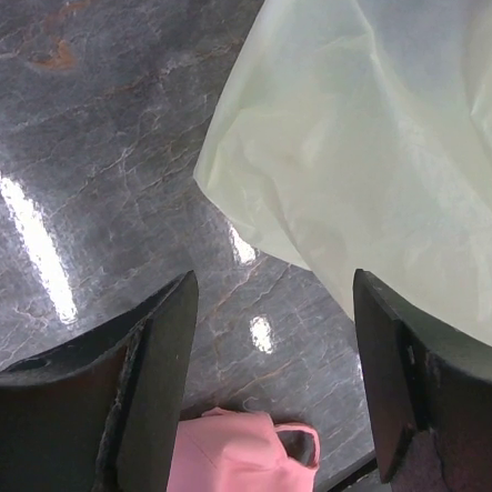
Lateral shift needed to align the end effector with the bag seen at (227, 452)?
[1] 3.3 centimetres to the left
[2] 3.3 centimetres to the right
1
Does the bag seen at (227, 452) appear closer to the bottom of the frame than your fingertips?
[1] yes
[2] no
1
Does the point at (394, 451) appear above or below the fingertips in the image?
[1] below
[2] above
1
